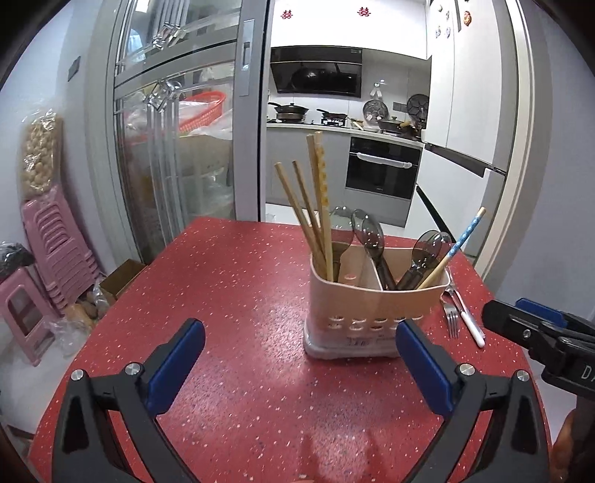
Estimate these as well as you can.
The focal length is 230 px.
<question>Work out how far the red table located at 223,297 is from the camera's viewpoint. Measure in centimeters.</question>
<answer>It's about 35.6 cm away.</answer>
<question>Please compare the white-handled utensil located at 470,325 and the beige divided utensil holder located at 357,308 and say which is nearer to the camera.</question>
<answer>The beige divided utensil holder sits closer.</answer>
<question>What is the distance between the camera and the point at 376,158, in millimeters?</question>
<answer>Looks like 1632 mm.</answer>
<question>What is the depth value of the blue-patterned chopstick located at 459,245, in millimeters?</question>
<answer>219 mm from the camera.</answer>
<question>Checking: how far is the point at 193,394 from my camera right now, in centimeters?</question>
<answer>I'd say 21.1 cm.</answer>
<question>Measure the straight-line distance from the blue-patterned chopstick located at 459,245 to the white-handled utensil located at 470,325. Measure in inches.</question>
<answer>About 7.4 in apart.</answer>
